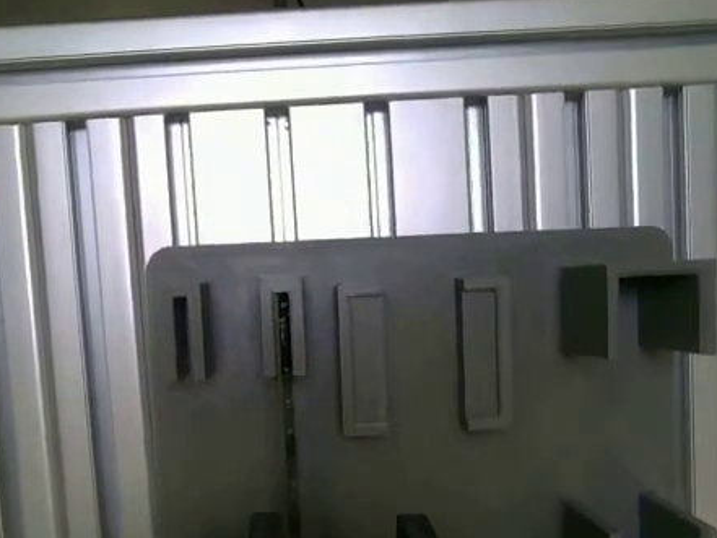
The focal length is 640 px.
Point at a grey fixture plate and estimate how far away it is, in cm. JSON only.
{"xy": [485, 451], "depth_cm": 25.4}
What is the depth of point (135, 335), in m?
0.257
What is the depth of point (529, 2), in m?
0.251
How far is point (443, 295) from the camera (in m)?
0.250
